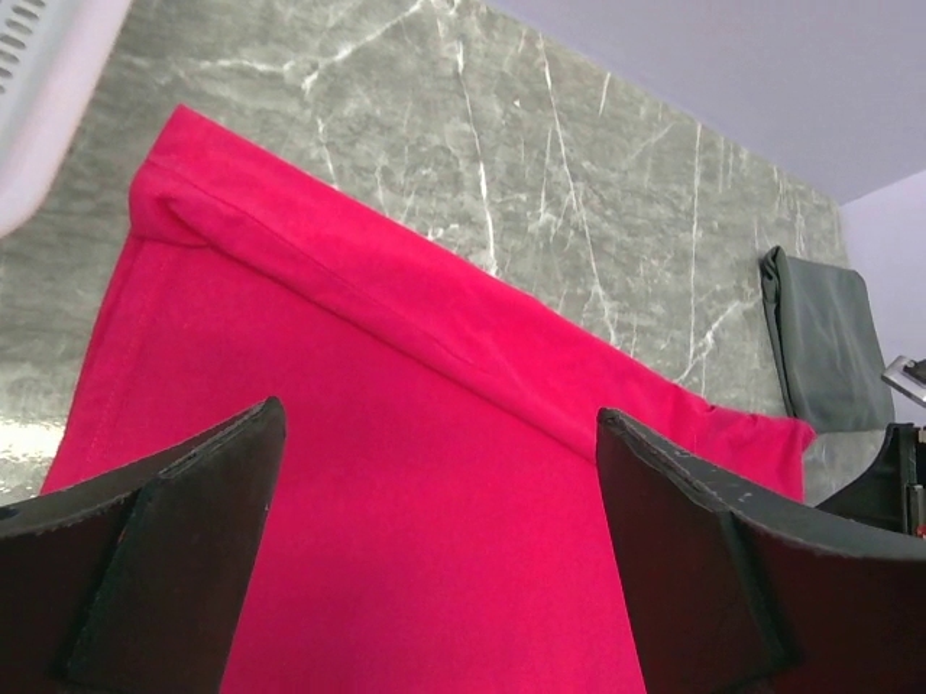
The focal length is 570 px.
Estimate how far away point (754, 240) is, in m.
0.660
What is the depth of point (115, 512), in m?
0.078
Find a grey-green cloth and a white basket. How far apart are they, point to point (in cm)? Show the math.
Grey-green cloth: pixel (818, 311), depth ≈ 65.0 cm
White basket: pixel (49, 75), depth ≈ 19.4 cm
Gap in the image plane ≈ 55.9 cm
Depth gap = 65.0 - 19.4 = 45.6 cm
Straight-line distance = √(gap in the image plane² + depth gap²) = √(55.9² + 45.6²) = 72.1 cm
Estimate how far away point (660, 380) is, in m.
0.490
